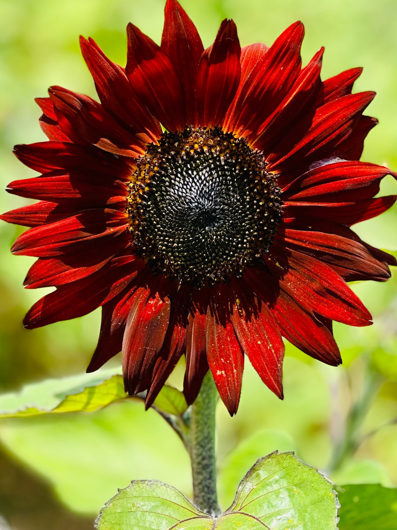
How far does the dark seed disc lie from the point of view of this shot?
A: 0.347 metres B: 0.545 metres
A

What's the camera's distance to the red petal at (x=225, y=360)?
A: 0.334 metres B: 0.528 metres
A

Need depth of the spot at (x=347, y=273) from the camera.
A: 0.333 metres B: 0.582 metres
A

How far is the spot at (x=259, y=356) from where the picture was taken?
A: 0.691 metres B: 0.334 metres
B

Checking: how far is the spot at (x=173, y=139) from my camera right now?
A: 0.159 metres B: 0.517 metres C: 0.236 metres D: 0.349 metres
D

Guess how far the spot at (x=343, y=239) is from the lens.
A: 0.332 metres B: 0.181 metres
A

